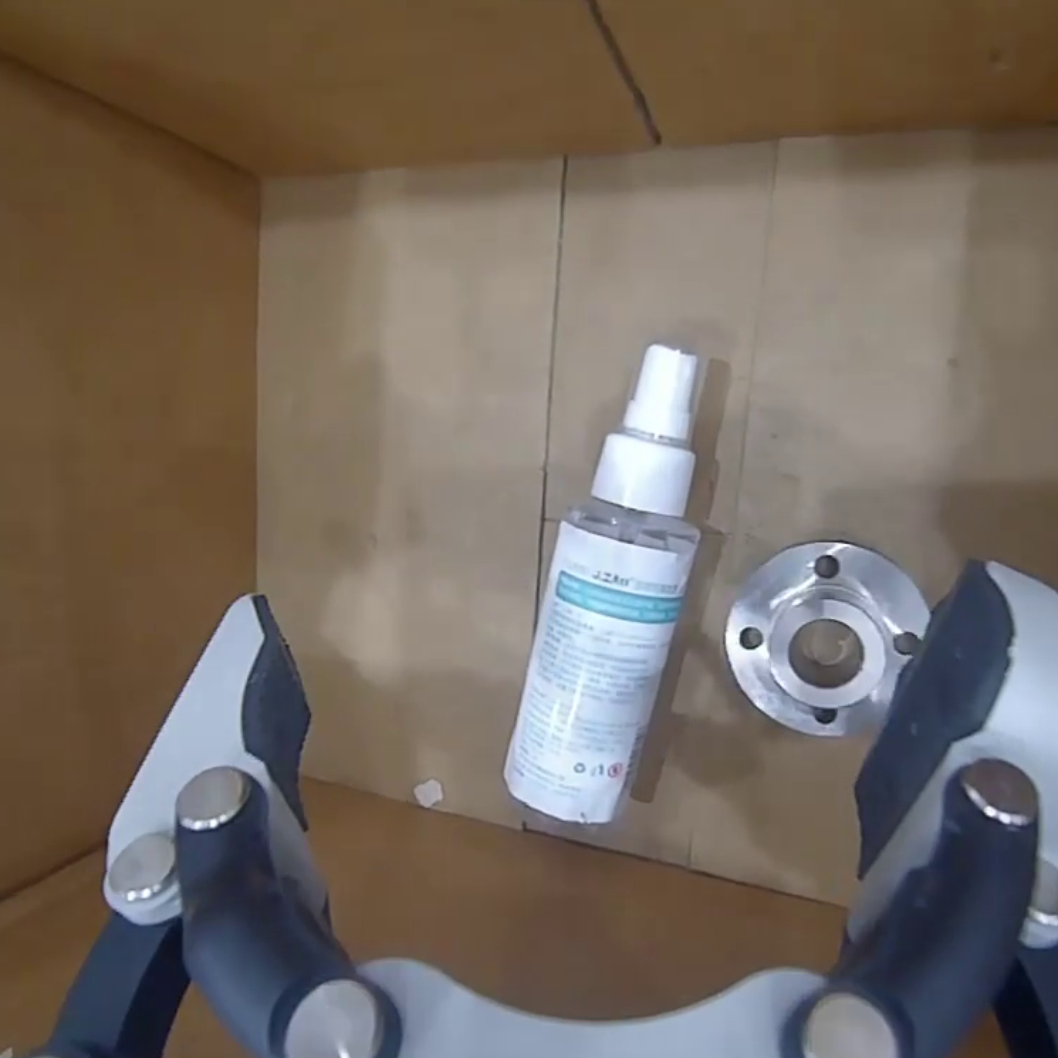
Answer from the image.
Hey, how wide's the printed label at x=611, y=607 (centimetres)? Roughly is fine. Don't use digits.
Answer: four centimetres
Tell me the width of the small white bottle in the real world. Measure in centimetres. Roughly is fine. Don't use digits.
Answer: four centimetres
how big is the printed label at x=611, y=607 lengthwise
Measure in centimetres. Roughly is fine. Don't use digits.
Answer: eight centimetres
Figure out the length of the small white bottle. Measure in centimetres. Roughly is fine. Don't use digits.
Answer: thirteen centimetres
